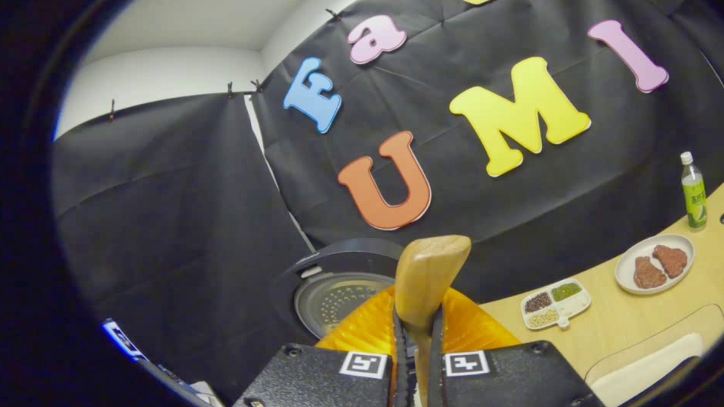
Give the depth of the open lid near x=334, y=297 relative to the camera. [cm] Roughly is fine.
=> 25
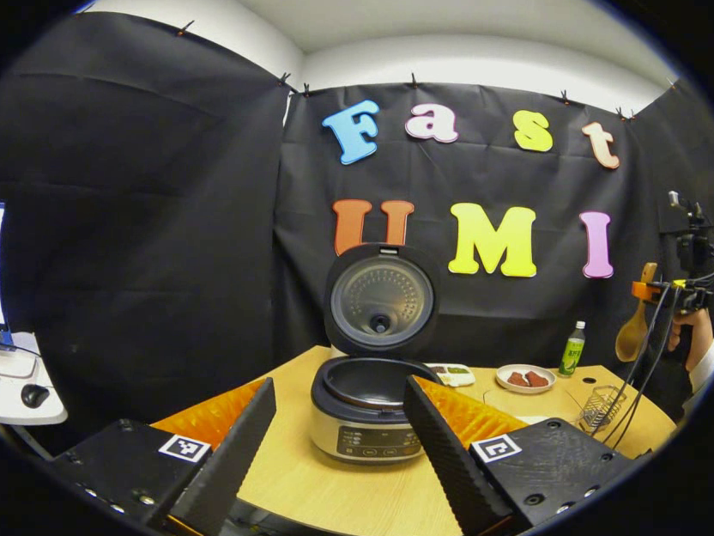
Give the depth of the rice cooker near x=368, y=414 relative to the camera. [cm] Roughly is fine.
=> 32
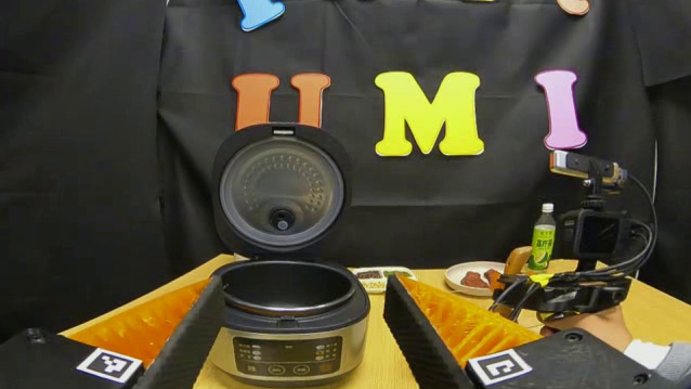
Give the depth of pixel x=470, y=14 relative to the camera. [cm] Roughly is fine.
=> 98
